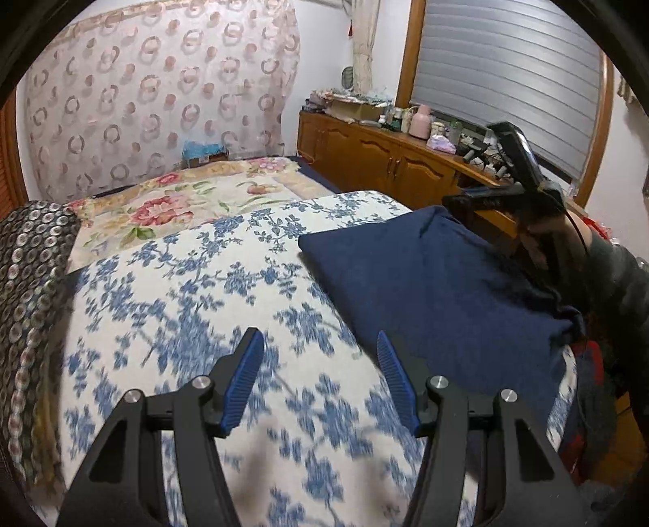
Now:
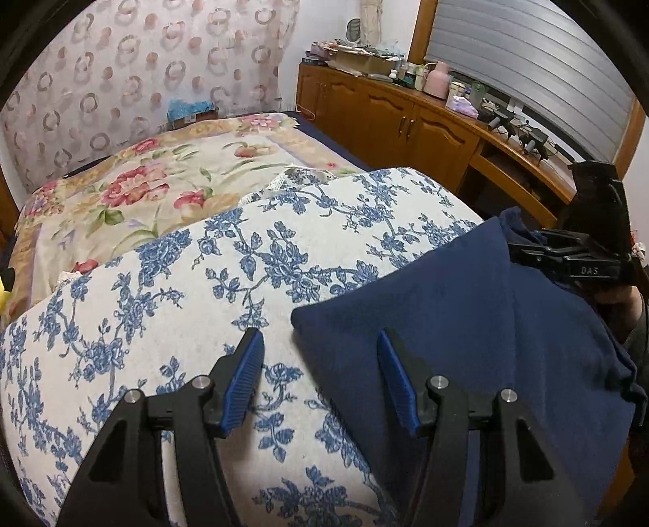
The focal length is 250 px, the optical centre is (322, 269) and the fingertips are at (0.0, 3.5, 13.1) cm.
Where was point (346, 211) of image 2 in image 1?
[328, 211]
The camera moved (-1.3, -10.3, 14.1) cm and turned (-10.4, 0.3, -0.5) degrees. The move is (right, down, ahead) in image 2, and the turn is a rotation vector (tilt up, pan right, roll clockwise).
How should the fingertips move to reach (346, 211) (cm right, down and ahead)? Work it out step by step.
Match in image 1: (328, 211)
Lens distortion: small
Corrected for the turn = (328, 211) rotated by (10.4, -0.3, 0.5) degrees = (328, 161)
Shift in y = 161 − 211 = -50 px
Pixels from centre = 161 − 269 = -108 px
Depth = (focal length × move down − pixels from centre × move ahead) ÷ shift = (250 × (-10.3) − (-108) × 14.1) ÷ (-50) = (-2575 − (-1522.8)) ÷ (-50) = -1052.2 ÷ (-50) = 21.0 cm
Right of the camera = (x − centre x) × depth ÷ focal length = (346 − 322) × 21.0 ÷ 250 = 2.0 cm
Down from the camera = (y − centre y) × depth ÷ focal length = (211 − 269) × 21.0 ÷ 250 = -4.9 cm
Offset = (right, down, depth) − fingertips = (2.0, -4.9, 21.0) − (0.0, 3.5, 13.1) = (2.0, -8.4, 7.9) cm
Between the fingers? no
